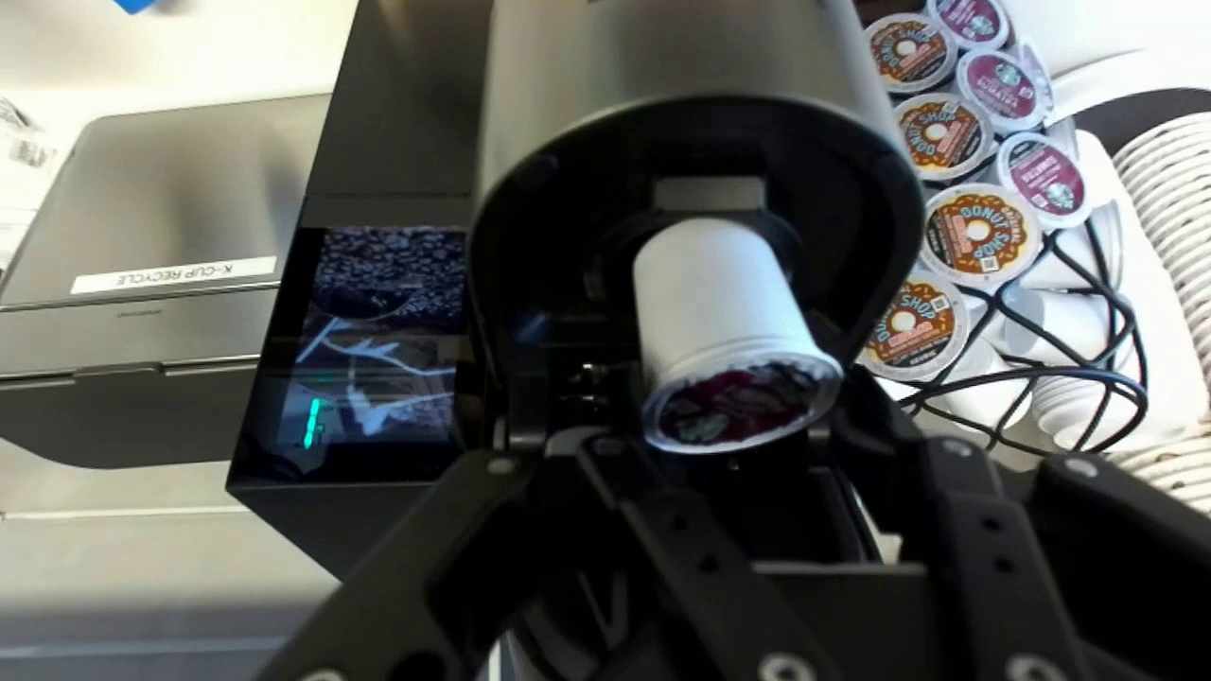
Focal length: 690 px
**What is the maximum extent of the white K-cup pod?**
5.2 centimeters

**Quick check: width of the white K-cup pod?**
3.5 centimeters

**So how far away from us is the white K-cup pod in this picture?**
14.7 centimeters

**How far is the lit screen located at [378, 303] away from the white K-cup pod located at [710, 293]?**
15.6 centimeters

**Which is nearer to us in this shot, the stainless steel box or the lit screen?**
The lit screen

